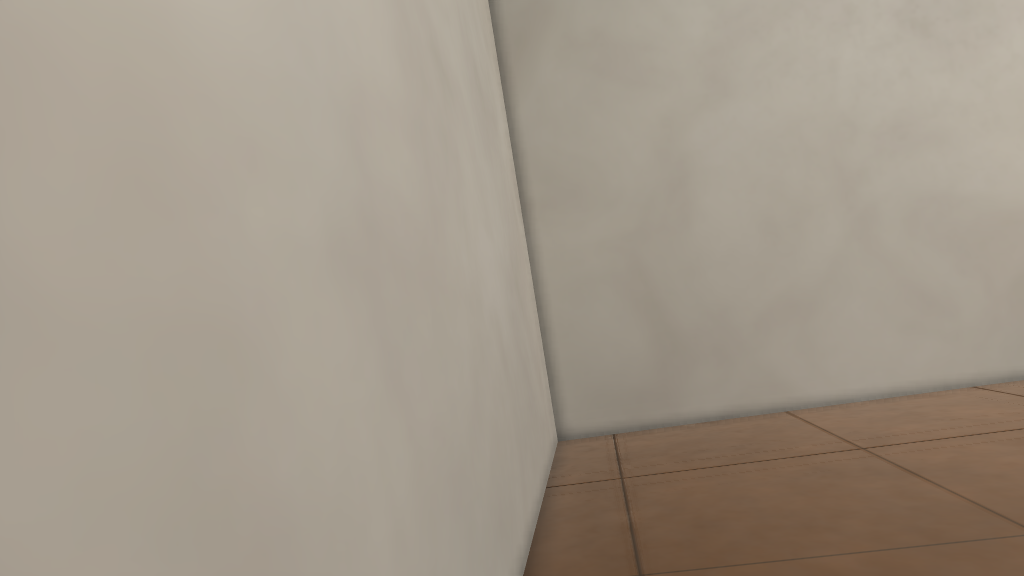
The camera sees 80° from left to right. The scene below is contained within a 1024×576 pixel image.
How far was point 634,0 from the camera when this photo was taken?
1685 mm

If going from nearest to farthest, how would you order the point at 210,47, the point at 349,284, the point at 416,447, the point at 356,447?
the point at 210,47, the point at 356,447, the point at 349,284, the point at 416,447

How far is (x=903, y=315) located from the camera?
1.56 m

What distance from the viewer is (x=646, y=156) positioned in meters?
1.66

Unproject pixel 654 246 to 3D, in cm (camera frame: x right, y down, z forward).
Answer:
(38.4, -11.2, 164.7)

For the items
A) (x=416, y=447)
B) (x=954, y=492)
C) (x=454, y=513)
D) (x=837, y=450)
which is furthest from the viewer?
(x=837, y=450)

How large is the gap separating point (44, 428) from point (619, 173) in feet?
5.27

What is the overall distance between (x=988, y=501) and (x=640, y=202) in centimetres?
103.4

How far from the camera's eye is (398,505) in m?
0.39

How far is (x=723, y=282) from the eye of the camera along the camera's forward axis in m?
1.62

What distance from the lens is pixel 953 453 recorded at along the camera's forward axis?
1027 mm

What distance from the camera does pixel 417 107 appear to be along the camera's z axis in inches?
24.90

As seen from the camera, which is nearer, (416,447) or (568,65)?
(416,447)

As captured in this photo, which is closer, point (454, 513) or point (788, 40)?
point (454, 513)

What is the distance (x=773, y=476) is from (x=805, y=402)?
61.0 cm

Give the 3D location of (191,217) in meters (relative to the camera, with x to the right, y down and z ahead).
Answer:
(-0.120, -0.026, 0.229)

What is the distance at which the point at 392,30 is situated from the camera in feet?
1.91

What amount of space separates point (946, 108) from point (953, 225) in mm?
303

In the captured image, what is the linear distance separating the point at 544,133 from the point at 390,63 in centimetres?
118.6

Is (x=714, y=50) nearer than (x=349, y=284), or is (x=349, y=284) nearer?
(x=349, y=284)

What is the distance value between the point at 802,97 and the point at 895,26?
0.29 m

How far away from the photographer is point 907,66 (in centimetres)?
158.7

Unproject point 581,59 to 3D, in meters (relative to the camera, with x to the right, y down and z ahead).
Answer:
(0.193, -0.634, 1.696)
